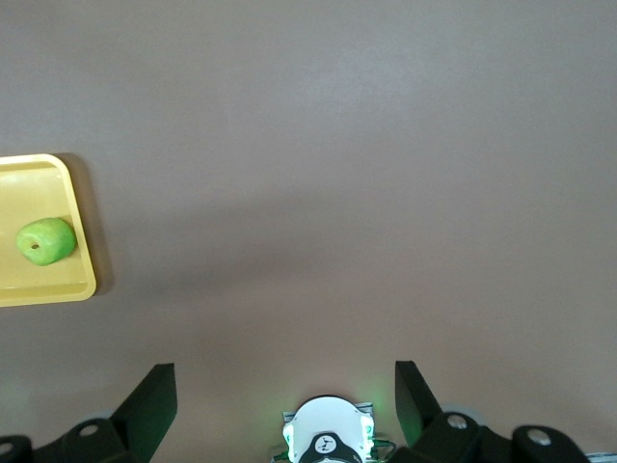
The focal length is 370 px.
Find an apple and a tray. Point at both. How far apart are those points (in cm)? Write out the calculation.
Apple: pixel (45, 240), depth ≈ 60.2 cm
Tray: pixel (37, 192), depth ≈ 65.0 cm
Difference across the image ≈ 9.7 cm
Depth difference = 65.0 - 60.2 = 4.8 cm
Straight-line distance = √(difference across the image² + depth difference²) = √(9.7² + 4.8²) = 10.8 cm
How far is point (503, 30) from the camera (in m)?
0.579
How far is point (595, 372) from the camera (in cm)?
74.3
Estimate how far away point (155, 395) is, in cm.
12.9
